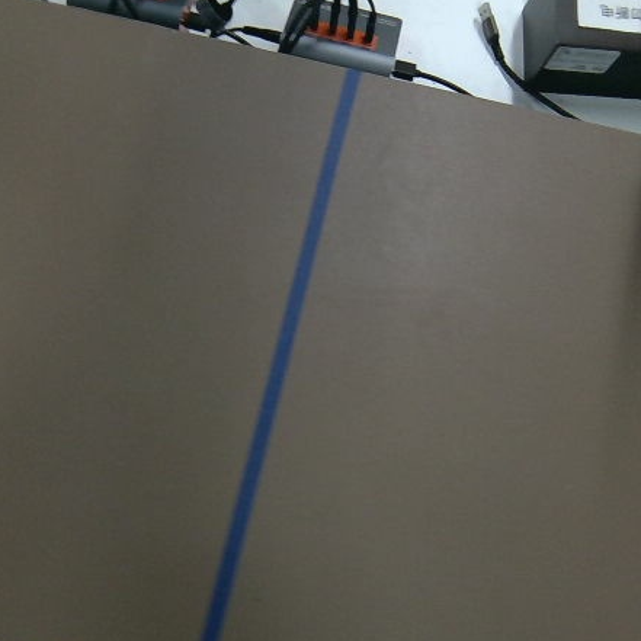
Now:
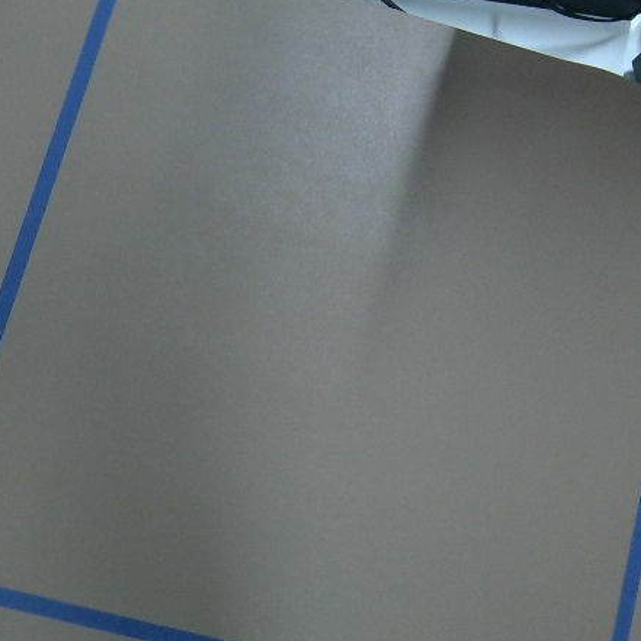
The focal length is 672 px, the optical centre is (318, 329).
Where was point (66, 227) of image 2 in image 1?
[313, 346]
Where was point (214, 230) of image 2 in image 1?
[450, 341]
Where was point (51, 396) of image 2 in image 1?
[313, 510]
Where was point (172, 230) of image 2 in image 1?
[411, 343]
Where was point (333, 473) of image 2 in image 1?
[589, 574]
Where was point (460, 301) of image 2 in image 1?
out of view
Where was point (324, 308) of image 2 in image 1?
[562, 411]
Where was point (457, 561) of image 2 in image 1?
out of view
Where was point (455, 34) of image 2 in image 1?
out of view
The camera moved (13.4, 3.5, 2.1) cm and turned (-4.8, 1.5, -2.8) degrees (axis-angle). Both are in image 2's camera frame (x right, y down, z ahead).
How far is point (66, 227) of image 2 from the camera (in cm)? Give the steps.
In image 1: (313, 346)
Lens distortion: small
With the camera's turn undone = (313, 346) rotated by (4.8, -1.5, 2.8) degrees = (296, 289)
Shift in x = 296 - 66 = 230 px
Pixels from centre = 296 - 318 = -22 px
Depth = (focal length * move right - pixels from centre * move ahead) / shift = (672 * 13.4 - (-22) * 2.1) / 230 = (9004.8 - (-46.2)) / 230 = 9051 / 230 = 39.4 cm
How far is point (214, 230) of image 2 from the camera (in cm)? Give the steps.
In image 1: (450, 341)
Lens distortion: small
With the camera's turn undone = (450, 341) rotated by (4.8, -1.5, 2.8) degrees = (433, 291)
Shift in x = 433 - 214 = 219 px
Pixels from centre = 433 - 318 = 115 px
Depth = (focal length * move right - pixels from centre * move ahead) / shift = (672 * 13.4 - 115 * 2.1) / 219 = (9004.8 - 241.5) / 219 = 8763.3 / 219 = 40.0 cm
